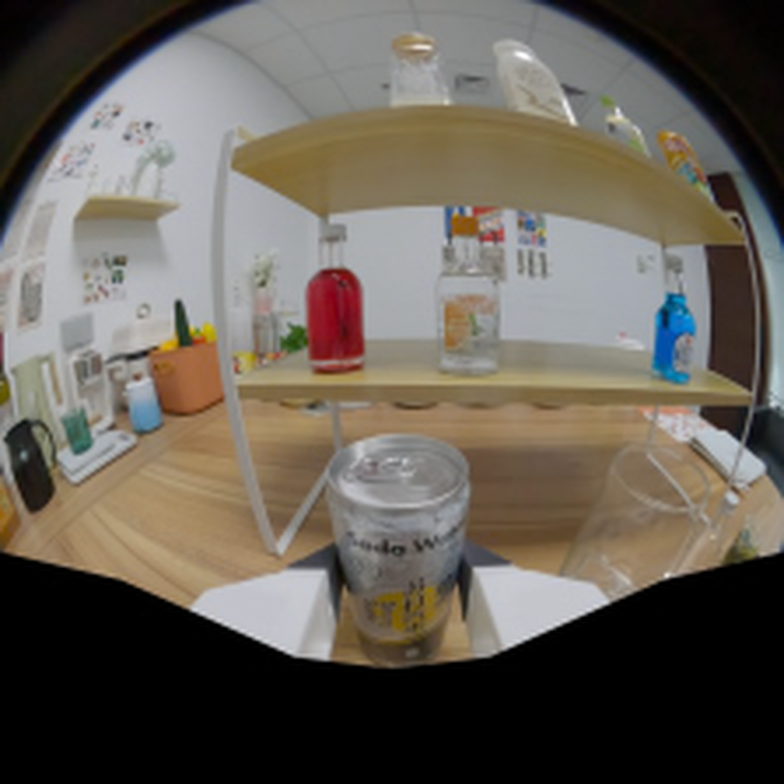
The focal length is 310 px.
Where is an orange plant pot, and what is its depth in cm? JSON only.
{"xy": [187, 379], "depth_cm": 54.7}
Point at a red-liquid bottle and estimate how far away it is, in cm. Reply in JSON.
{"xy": [337, 334], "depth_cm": 18.5}
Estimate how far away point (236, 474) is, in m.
0.36
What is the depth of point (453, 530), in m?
0.10
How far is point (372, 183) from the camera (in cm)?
22.9
